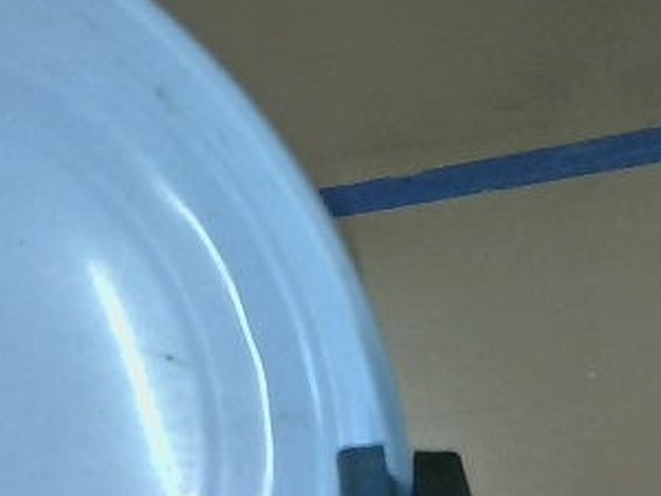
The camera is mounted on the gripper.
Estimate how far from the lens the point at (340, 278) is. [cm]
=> 16.8 centimeters
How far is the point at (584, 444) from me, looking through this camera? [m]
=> 0.319 meters
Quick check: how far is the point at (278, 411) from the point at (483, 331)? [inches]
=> 5.3 inches
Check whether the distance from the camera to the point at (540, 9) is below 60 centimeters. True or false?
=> true
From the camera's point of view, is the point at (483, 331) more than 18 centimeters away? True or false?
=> true
